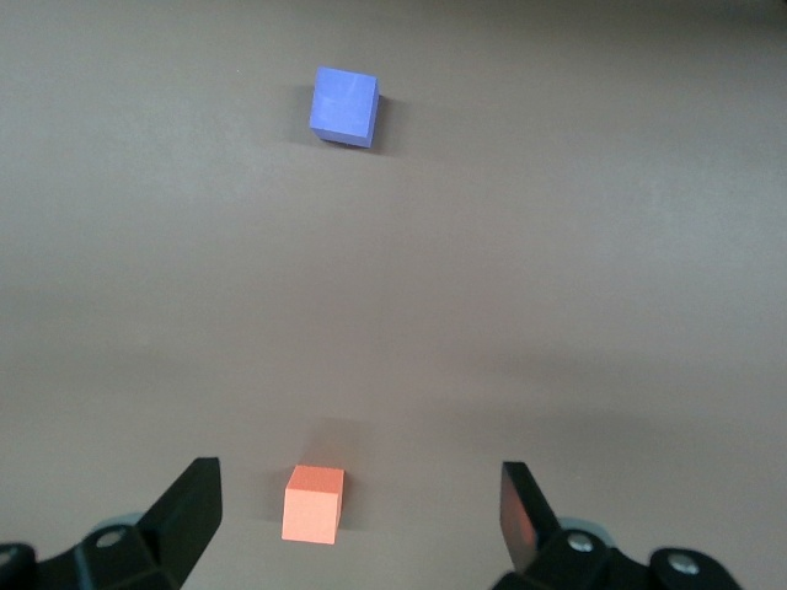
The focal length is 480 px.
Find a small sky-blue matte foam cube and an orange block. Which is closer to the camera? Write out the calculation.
Small sky-blue matte foam cube: pixel (346, 95), depth ≈ 47.1 cm
Orange block: pixel (312, 494), depth ≈ 53.7 cm
Comparison: 47.1 < 53.7
Closer to the camera: small sky-blue matte foam cube
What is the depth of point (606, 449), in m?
0.590
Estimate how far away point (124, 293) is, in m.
0.564
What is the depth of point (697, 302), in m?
0.565
